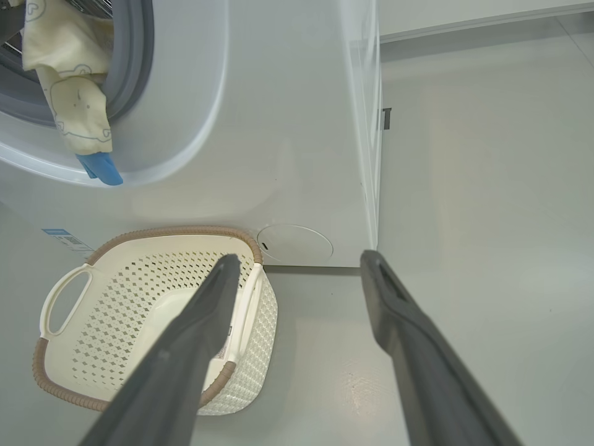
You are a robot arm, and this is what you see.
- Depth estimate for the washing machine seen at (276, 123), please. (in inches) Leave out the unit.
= 10.4
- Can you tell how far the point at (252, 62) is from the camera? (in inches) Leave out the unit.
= 8.9
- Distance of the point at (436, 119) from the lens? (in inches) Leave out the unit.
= 25.0
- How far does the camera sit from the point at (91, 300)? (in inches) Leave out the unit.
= 17.6
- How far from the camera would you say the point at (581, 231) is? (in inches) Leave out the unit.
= 16.5
